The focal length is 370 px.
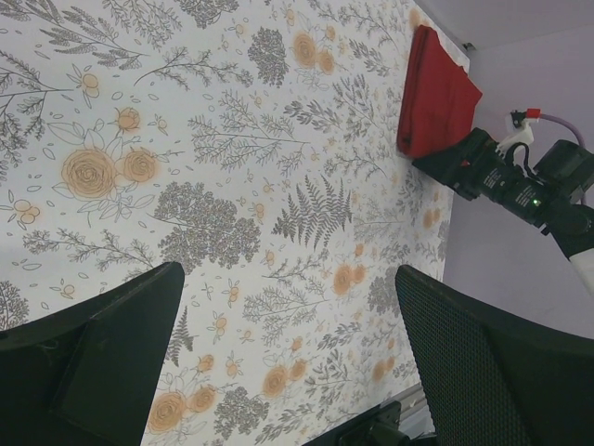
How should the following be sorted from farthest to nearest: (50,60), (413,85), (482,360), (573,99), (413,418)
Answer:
(413,418) → (573,99) → (413,85) → (50,60) → (482,360)

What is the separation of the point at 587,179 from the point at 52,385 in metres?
0.627

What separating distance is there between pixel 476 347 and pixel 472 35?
0.851m

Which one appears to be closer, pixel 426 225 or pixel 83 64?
pixel 83 64

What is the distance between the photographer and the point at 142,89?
30.9 cm

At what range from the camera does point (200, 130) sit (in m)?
0.351

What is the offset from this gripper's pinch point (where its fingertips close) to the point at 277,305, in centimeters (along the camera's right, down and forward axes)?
(-1.3, 7.9, 30.0)

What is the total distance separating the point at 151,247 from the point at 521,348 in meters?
0.311

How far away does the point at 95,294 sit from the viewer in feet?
0.980

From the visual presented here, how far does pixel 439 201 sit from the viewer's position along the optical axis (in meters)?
0.746

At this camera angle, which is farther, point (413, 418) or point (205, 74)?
point (413, 418)

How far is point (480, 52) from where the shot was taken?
2.641 feet

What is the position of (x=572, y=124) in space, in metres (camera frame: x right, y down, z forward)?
(0.536, -0.194, 0.682)

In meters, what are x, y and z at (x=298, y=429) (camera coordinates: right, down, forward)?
(0.012, 0.282, 0.502)

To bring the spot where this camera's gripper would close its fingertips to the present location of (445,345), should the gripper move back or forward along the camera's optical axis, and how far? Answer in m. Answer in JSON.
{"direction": "back", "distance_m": 0.049}

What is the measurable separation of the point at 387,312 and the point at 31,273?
21.18 inches

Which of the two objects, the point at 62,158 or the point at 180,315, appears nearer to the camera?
the point at 62,158

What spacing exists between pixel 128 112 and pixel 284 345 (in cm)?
32.2

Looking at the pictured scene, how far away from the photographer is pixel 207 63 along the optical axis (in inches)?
13.73

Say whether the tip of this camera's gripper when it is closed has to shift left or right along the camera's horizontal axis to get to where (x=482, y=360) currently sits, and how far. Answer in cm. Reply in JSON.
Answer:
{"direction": "right", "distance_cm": 4.5}

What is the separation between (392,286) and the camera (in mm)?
645

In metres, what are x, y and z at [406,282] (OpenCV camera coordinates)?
(0.043, 0.021, 0.134)

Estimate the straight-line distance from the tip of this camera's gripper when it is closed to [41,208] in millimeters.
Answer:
219

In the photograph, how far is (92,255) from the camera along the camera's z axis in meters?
0.294

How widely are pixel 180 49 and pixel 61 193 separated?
0.537ft

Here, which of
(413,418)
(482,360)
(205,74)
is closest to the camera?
(482,360)

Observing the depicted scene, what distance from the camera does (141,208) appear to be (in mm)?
319
